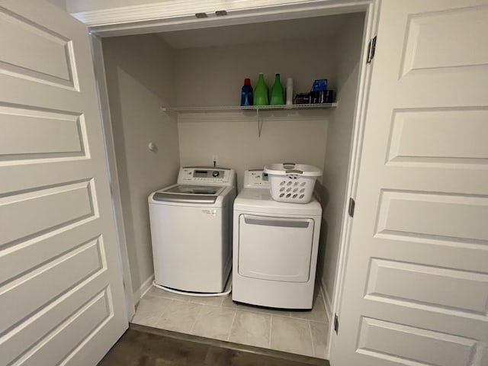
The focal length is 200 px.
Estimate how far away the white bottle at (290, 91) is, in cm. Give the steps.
Opposite edges: (289, 77), (289, 105)
Physical size: about 26.3 cm
Size in the image = 105 - 77 = 28 px
Distance from the camera = focal length * physical size / size in the image = 200 * 26.3 / 28 = 187.9 cm
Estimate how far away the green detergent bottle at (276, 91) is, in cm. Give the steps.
Opposite edges: (277, 73), (277, 105)
Physical size: about 30.2 cm
Size in the image = 105 - 73 = 32 px
Distance from the camera = focal length * physical size / size in the image = 200 * 30.2 / 32 = 188.8 cm
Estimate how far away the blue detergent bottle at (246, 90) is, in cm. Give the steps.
Opposite edges: (246, 77), (246, 106)
Physical size: about 27.4 cm
Size in the image = 106 - 77 = 29 px
Distance from the camera = focal length * physical size / size in the image = 200 * 27.4 / 29 = 189.0 cm
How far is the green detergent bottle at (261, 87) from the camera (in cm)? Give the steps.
Opposite edges: (261, 73), (261, 105)
Physical size: about 31.0 cm
Size in the image = 105 - 73 = 32 px
Distance from the camera = focal length * physical size / size in the image = 200 * 31.0 / 32 = 193.8 cm
